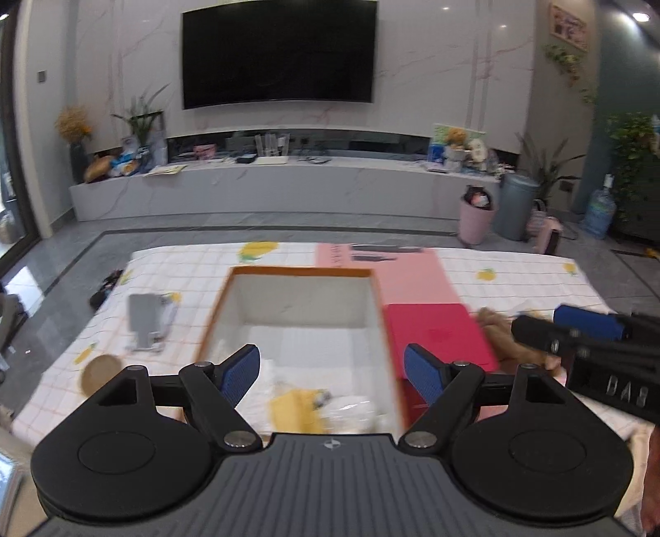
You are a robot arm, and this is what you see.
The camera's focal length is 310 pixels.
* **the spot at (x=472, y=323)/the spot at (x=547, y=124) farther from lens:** the spot at (x=547, y=124)
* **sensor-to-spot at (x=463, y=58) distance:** 1.52 m
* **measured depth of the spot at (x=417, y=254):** 0.73 m
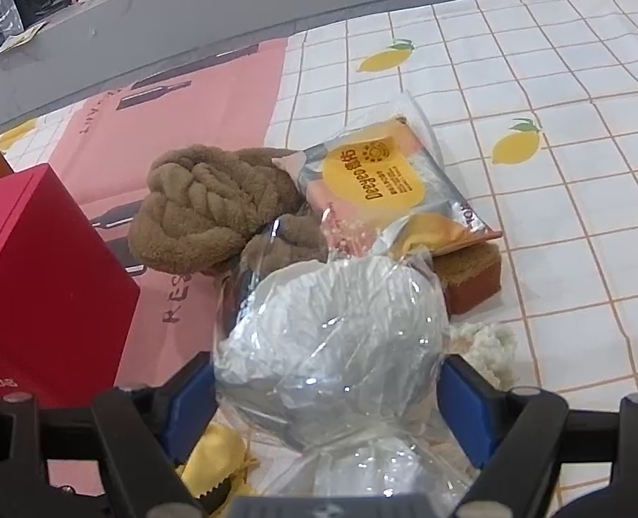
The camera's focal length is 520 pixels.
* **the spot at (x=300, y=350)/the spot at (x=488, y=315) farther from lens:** the spot at (x=488, y=315)
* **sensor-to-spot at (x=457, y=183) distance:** 0.34 m
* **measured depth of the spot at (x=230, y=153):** 0.32 m
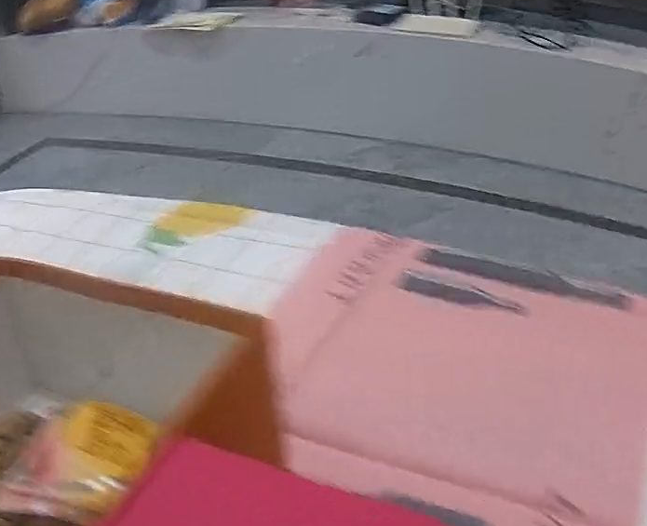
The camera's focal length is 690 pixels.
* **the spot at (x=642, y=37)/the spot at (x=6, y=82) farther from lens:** the spot at (x=6, y=82)
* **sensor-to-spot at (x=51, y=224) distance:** 0.68 m
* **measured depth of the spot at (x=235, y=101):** 1.96 m
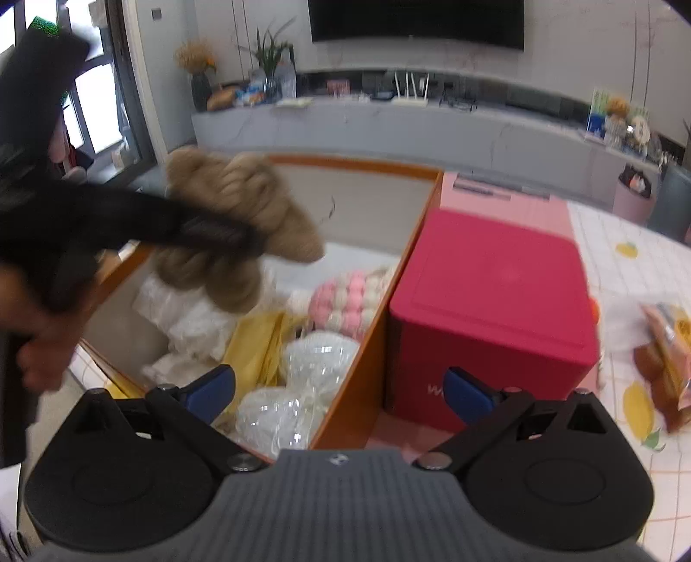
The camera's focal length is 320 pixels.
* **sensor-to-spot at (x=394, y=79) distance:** 1.55 m
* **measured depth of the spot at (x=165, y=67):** 1.72 m
